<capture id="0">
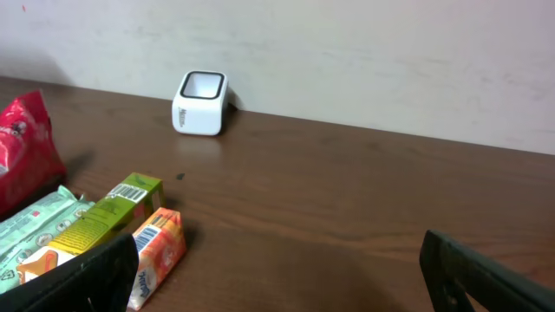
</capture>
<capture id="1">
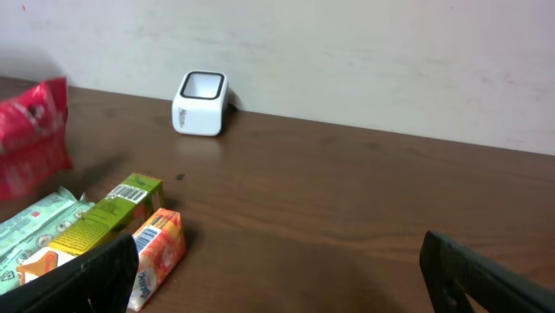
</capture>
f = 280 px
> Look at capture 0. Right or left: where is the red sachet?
left
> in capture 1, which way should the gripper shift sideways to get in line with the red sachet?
left
